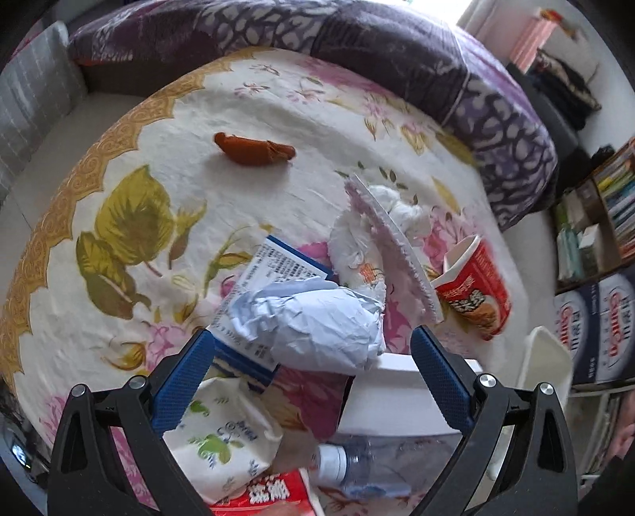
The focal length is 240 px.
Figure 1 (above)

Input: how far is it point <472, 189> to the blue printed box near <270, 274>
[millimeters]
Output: 285
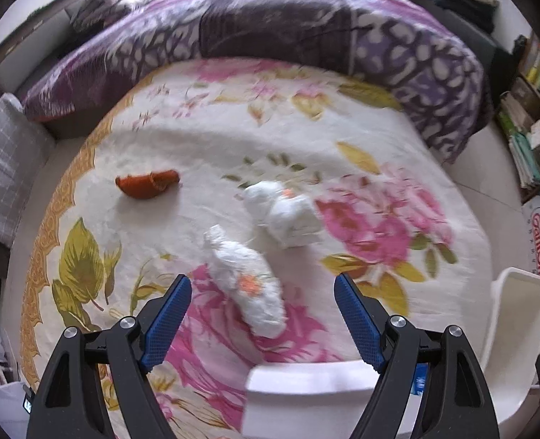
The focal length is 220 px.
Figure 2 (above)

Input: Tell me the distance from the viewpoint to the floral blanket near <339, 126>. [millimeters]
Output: 211
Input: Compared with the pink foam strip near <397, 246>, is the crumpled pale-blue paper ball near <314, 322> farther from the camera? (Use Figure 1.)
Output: nope
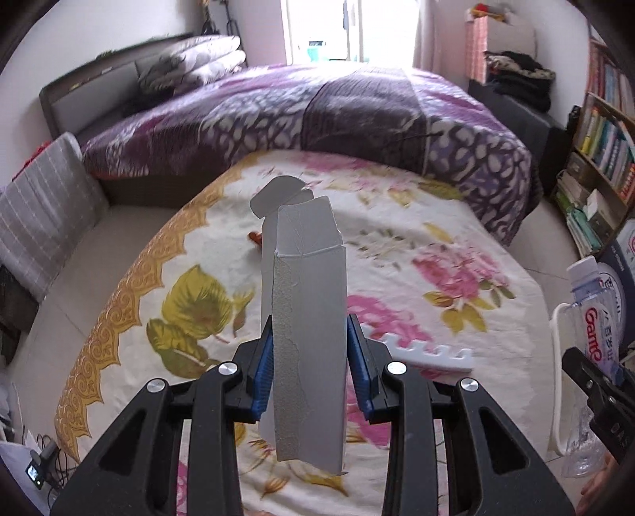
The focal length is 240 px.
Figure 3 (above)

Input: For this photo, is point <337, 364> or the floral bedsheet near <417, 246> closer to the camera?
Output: point <337, 364>
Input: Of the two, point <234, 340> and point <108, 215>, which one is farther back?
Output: point <108, 215>
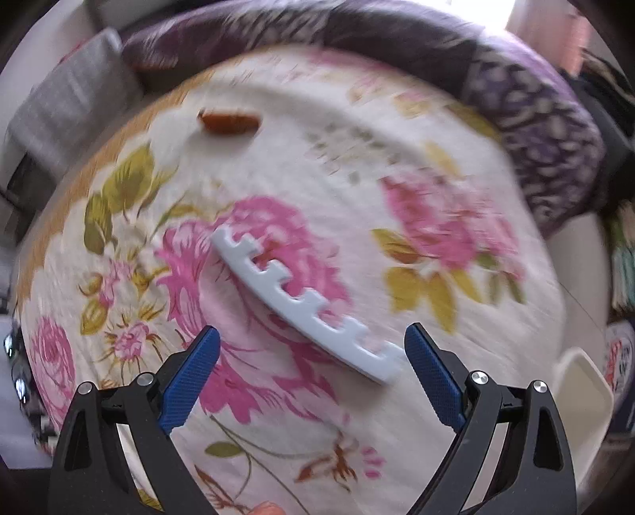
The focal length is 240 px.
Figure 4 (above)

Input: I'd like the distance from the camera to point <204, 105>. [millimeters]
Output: 242
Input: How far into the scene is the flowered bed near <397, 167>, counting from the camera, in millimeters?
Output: 183
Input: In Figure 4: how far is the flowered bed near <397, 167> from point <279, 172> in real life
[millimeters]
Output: 97
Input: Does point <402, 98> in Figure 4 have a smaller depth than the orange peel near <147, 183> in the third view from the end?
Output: nope
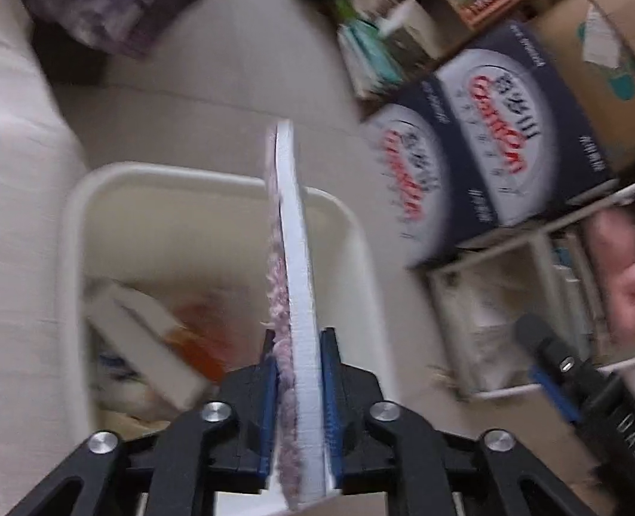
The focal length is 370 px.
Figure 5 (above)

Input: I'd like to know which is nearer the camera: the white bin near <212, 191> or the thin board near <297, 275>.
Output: thin board
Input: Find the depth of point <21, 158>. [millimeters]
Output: 157
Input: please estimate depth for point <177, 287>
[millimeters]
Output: 384
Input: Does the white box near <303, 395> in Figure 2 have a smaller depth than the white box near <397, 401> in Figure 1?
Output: yep
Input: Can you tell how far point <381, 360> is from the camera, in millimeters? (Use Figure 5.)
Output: 277
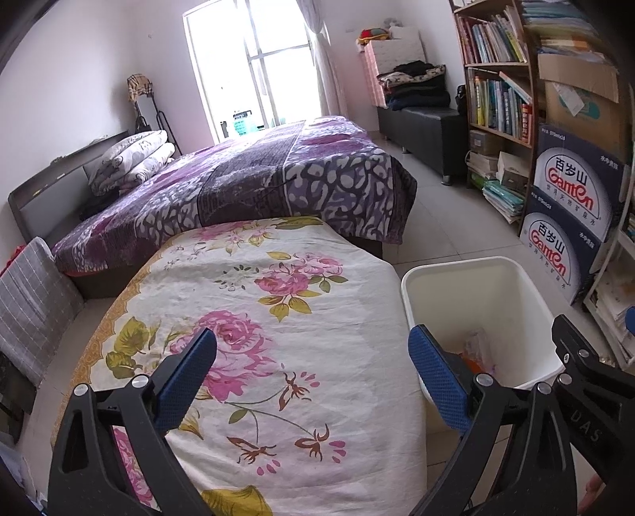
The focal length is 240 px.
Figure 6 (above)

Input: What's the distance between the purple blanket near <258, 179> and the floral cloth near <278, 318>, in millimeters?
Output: 411
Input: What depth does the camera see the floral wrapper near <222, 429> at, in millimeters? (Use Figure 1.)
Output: 124
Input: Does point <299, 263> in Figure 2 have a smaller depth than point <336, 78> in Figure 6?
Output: yep
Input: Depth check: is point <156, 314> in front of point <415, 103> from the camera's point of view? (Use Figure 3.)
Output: yep
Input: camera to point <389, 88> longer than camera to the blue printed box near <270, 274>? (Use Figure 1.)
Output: yep
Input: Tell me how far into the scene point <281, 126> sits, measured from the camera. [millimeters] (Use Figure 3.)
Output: 472
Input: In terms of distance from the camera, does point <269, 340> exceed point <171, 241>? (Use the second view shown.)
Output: nope
